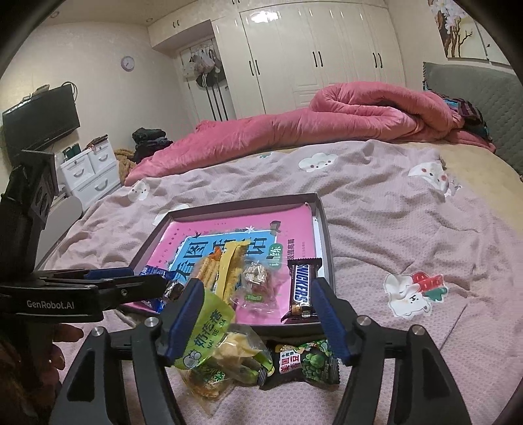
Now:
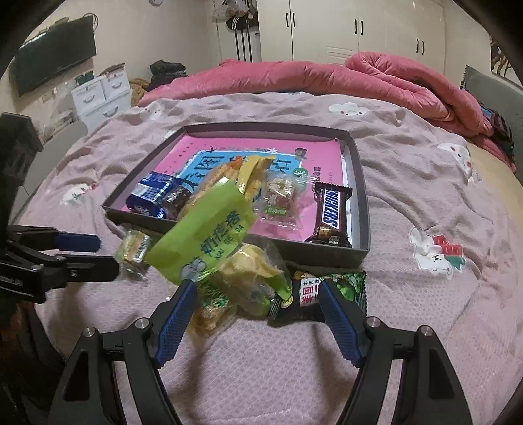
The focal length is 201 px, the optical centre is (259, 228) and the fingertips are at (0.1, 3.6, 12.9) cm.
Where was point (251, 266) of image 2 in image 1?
[234, 352]
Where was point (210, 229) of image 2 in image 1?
[199, 328]
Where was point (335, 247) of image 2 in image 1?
[305, 324]
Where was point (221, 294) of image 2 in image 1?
[218, 371]
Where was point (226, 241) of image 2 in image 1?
[214, 333]
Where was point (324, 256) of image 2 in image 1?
[298, 330]
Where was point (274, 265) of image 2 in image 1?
[255, 346]
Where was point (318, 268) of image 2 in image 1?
[295, 338]
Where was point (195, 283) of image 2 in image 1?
[196, 367]
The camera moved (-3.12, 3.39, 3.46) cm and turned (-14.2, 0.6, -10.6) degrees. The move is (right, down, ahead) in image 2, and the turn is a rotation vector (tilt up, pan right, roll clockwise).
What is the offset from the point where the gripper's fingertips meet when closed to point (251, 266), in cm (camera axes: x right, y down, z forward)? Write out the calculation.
Match in image 1: (234, 352)
Lens distortion: too large to triangulate
Estimated depth ≈ 12.4 cm
Right of the camera = (x - centre x) · depth / focal length = (251 - 259) · 12.4 / 201 = -0.5 cm
Down from the camera = (y - centre y) · depth / focal length = (266 - 228) · 12.4 / 201 = 2.3 cm
From the fingertips = (right, down, depth) - fingertips = (-0.5, 2.3, 12.4) - (0.1, 3.6, 12.9) = (-0.6, -1.3, -0.5) cm
Is that point where the fingertips would close? maybe
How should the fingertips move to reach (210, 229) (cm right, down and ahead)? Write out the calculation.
Match in image 1: (199, 328)
Lens distortion: too large to triangulate
Estimated depth ≈ 12.7 cm
Right of the camera = (x - centre x) · depth / focal length = (210 - 259) · 12.7 / 201 = -3.1 cm
Down from the camera = (y - centre y) · depth / focal length = (229 - 228) · 12.7 / 201 = 0.1 cm
From the fingertips = (right, down, depth) - fingertips = (-3.1, 0.1, 12.7) - (0.1, 3.6, 12.9) = (-3.2, -3.5, -0.2) cm
Is that point where the fingertips would close? no
